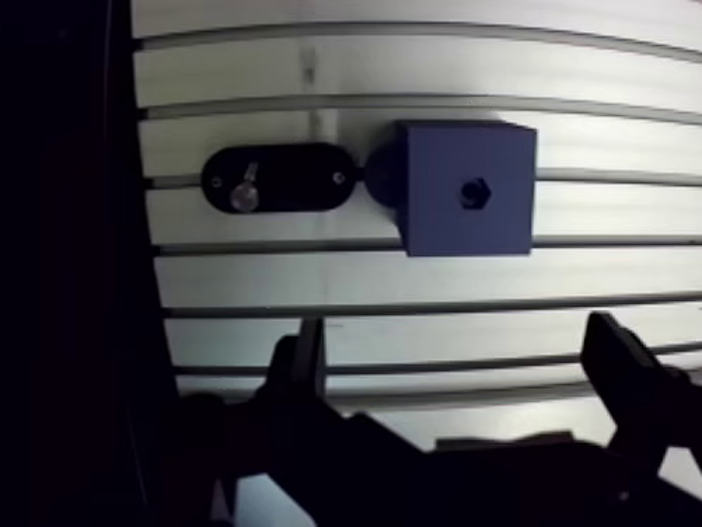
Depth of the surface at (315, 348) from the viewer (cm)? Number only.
14.7
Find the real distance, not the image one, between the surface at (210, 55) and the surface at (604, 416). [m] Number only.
0.425
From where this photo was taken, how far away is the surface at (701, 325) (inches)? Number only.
15.8
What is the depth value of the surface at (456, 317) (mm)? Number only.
396
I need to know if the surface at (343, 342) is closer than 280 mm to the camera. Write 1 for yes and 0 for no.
0
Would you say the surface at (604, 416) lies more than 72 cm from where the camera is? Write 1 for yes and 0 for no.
0
